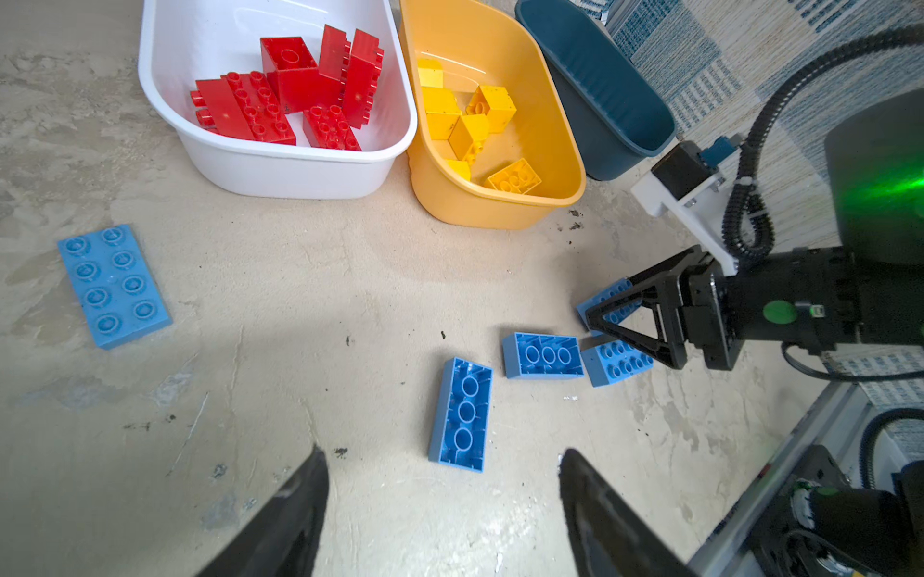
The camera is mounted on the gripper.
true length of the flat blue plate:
6.6 centimeters
